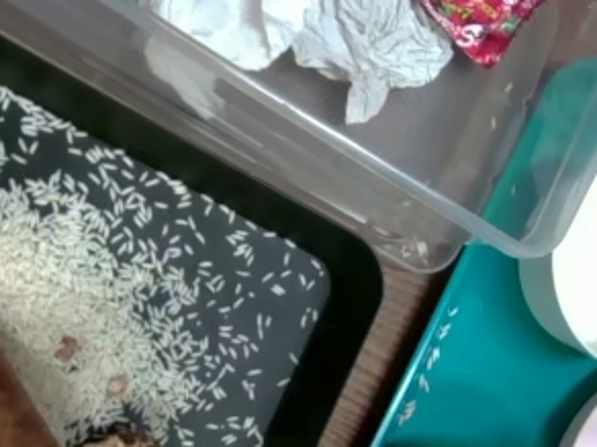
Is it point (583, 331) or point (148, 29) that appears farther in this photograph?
point (583, 331)

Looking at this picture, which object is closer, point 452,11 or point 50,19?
point 50,19

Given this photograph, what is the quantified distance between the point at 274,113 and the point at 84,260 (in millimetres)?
126

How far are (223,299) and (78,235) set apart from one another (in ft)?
0.243

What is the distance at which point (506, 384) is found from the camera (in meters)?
0.375

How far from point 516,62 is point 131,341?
25.8 cm

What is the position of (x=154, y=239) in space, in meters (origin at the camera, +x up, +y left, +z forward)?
(-0.008, 0.068, 0.317)

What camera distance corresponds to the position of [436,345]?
1.191ft

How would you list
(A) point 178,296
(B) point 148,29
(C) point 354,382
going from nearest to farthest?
(B) point 148,29 → (A) point 178,296 → (C) point 354,382

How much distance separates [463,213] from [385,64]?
116 millimetres

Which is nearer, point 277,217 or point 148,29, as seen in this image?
point 148,29

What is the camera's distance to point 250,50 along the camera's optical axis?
32.2cm

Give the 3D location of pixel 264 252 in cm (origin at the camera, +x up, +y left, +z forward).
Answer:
(-1.5, 1.7, 33.5)

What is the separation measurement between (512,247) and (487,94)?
0.466 feet

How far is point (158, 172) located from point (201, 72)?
9.0 centimetres

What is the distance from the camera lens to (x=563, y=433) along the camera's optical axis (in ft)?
1.268

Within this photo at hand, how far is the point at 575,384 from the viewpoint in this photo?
392 mm

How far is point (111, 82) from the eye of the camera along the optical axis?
307mm

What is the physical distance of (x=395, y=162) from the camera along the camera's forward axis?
0.360 meters

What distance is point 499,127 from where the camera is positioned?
0.378 m

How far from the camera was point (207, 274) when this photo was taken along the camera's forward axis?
12.76 inches

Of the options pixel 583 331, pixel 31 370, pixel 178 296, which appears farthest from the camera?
pixel 583 331

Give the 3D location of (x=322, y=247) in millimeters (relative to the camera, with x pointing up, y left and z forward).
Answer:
(-13, -12, 334)
